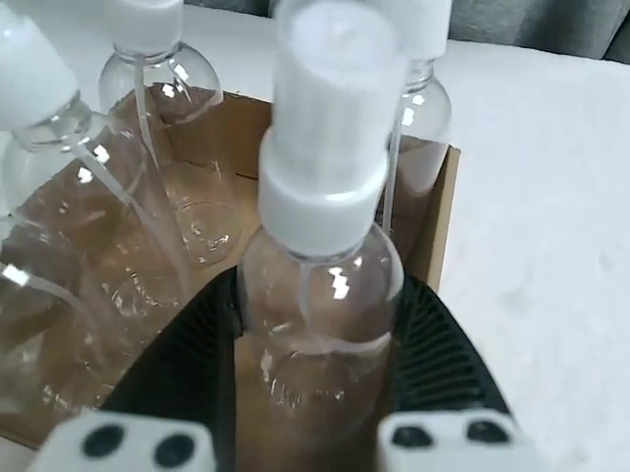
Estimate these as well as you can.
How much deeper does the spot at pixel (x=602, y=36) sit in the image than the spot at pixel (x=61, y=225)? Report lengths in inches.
7.2
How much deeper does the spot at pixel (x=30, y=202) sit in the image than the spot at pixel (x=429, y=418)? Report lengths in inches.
1.5
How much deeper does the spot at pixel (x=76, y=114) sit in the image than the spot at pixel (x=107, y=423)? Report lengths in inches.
1.5
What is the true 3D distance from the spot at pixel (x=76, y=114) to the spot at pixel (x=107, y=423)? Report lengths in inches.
3.1
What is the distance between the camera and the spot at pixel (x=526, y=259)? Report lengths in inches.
8.7
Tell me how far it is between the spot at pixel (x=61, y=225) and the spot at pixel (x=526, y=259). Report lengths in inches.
7.9
